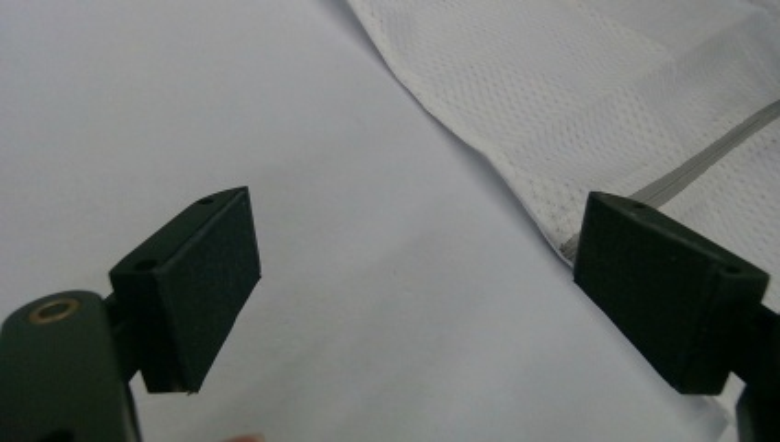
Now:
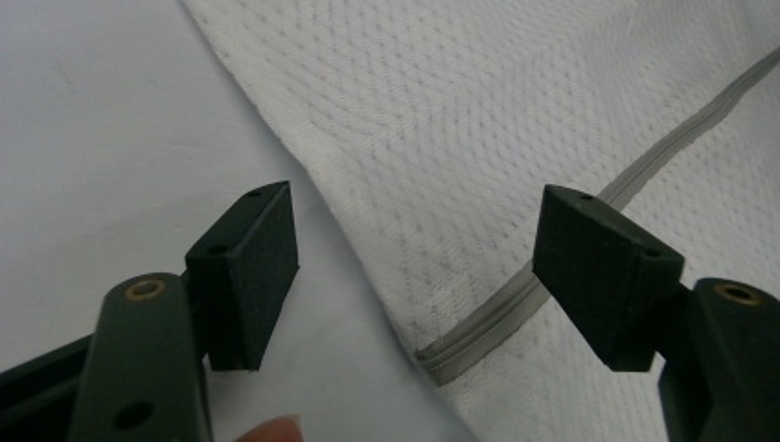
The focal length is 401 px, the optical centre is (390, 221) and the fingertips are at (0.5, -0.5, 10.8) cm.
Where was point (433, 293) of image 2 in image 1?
[567, 213]
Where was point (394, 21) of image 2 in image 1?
[514, 86]
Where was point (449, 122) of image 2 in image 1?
[557, 134]
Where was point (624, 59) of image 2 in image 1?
[674, 95]
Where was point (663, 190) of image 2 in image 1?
[724, 173]
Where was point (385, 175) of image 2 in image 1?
[526, 160]
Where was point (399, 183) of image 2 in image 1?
[534, 164]
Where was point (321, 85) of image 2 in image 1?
[480, 120]
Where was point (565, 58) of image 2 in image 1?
[628, 95]
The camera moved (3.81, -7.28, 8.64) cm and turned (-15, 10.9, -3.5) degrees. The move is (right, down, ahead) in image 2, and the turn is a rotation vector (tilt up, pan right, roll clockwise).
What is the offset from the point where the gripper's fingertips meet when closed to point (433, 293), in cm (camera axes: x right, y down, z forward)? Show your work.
In image 1: (567, 213)
Lens distortion: small
Without the rotation = (567, 213) rotated by (15, -10.9, 3.5) degrees = (490, 117)
Disparity in y = 117 - 293 = -176 px
Pixels from centre = 117 - 221 = -104 px
Depth = (focal length * move down - pixels from centre * move ahead) / disparity = (401 * (-7.28) - (-104) * 8.64) / (-176) = (-2919.28 - (-898.56)) / (-176) = -2020.72 / (-176) = 11.5 cm
Right of the camera = (x - centre x) * depth / focal length = (433 - 390) * 11.5 / 401 = 1.2 cm
Down from the camera = (y - centre y) * depth / focal length = (293 - 221) * 11.5 / 401 = 2.1 cm
Offset = (right, down, depth) - fingertips = (1.2, 2.1, 11.5) - (0.5, -0.5, 10.8) = (0.7, 2.6, 0.7) cm
Would closing now pinch that exact spot? no
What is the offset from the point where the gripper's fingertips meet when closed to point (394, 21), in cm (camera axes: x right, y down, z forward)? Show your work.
In image 1: (514, 86)
Lens distortion: small
Without the rotation = (514, 86) rotated by (15, -10.9, 3.5) degrees = (456, -29)
Disparity in x = 456 - 394 = 62 px
Pixels from centre = 456 - 390 = 66 px
Depth = (focal length * move right - pixels from centre * move ahead) / disparity = (401 * 3.81 - 66 * 8.64) / 62 = (1527.81 - 570.24) / 62 = 957.57 / 62 = 15.4 cm
Right of the camera = (x - centre x) * depth / focal length = (394 - 390) * 15.4 / 401 = 0.2 cm
Down from the camera = (y - centre y) * depth / focal length = (21 - 221) * 15.4 / 401 = -7.7 cm
Offset = (right, down, depth) - fingertips = (0.2, -7.7, 15.4) - (0.5, -0.5, 10.8) = (-0.3, -7.2, 4.6) cm
Would closing now pinch that exact spot? no
